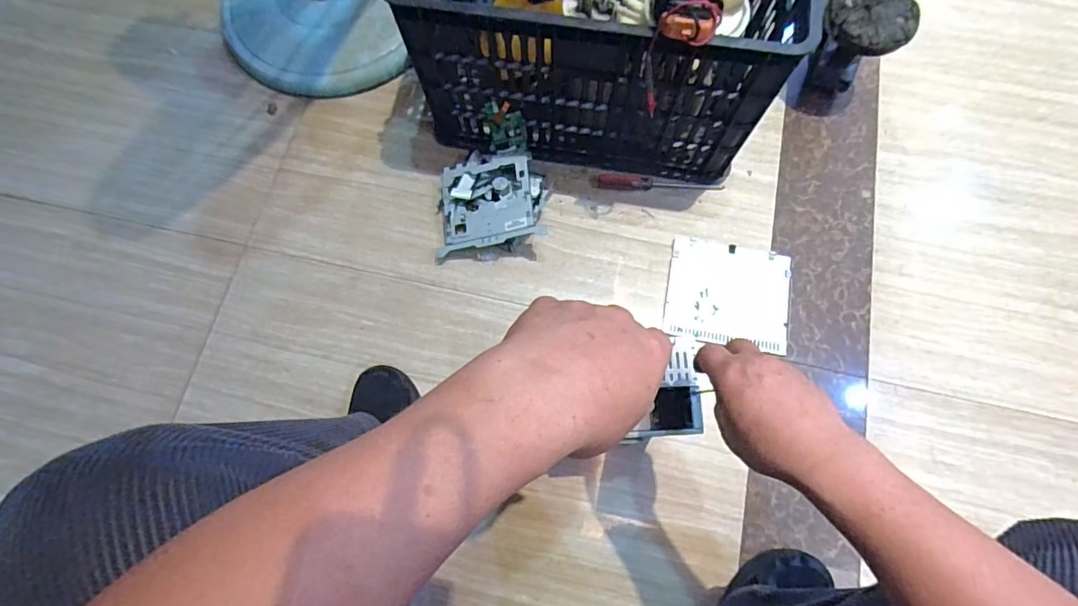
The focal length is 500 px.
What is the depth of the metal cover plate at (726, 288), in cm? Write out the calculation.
Edges: (667, 283), (788, 306)
Actual size across the view ≈ 18.6 cm
Size in pixels = √((788 - 667)² + (306 - 283)²) = 123 px
Depth = focal length · actual size / size in pixels = 500 · 18.6 / 123 = 75.6 cm
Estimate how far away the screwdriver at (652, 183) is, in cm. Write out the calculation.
Edges: (592, 178), (722, 189)
Actual size across the view ≈ 20.7 cm
Size in pixels = √((722 - 592)² + (189 - 178)²) = 130 px
Depth = focal length · actual size / size in pixels = 500 · 20.7 / 130 = 79.6 cm
